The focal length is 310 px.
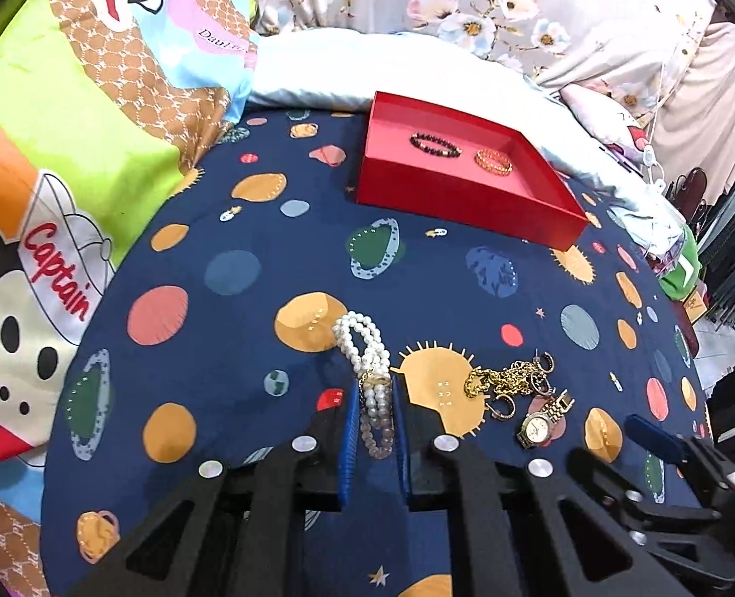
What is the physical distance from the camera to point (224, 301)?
188 mm

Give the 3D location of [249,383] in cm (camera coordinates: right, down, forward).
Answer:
(-6.6, 4.7, 15.9)

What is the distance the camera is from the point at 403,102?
385 mm

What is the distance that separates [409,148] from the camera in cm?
36.3

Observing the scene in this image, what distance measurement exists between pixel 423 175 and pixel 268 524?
25.2cm

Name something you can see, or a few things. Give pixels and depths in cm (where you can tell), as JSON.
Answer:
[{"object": "white multi-strand pearl bracelet", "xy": [367, 360]}, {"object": "tangled gold chain", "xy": [505, 380]}, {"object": "navy bedsheet", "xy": [224, 340], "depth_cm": 17.2}, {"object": "red cardboard tray", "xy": [470, 209], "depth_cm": 26.3}]

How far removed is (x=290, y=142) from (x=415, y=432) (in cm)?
35.7

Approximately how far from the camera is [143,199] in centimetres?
21.4

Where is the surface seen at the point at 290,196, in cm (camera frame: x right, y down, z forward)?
(-7.0, -9.3, 26.4)

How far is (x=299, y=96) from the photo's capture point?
1.240 feet

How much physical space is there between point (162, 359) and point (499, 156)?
1.562 feet

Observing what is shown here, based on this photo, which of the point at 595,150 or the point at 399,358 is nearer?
the point at 399,358

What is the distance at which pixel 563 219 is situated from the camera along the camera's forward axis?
25.8 cm

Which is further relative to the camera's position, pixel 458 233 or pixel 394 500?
pixel 458 233

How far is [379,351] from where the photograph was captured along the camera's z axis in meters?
0.139

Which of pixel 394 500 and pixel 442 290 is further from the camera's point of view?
pixel 442 290

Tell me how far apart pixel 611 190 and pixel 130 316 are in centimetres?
79.4

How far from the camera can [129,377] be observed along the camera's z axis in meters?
0.142
